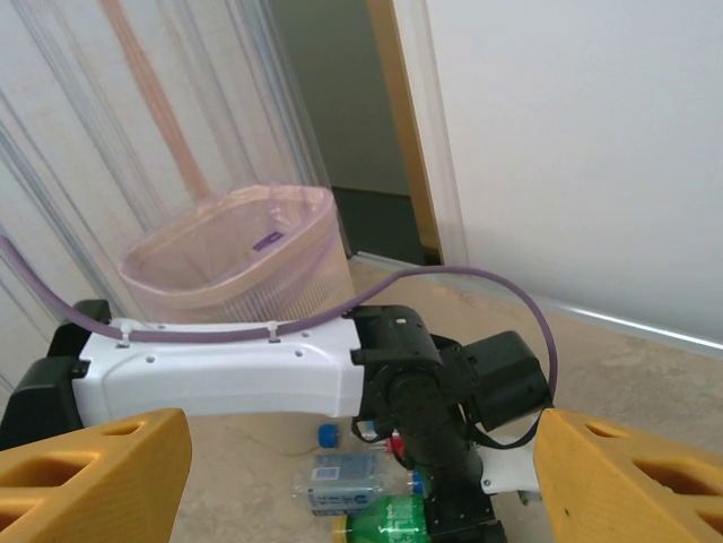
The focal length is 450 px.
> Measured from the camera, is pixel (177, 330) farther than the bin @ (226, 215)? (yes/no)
no
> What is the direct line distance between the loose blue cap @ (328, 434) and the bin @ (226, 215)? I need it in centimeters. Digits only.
35.4
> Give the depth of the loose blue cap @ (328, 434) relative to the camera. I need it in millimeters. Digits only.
576
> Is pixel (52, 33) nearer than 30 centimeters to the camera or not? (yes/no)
no
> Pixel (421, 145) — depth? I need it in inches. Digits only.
33.0
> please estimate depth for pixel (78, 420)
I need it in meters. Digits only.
0.267
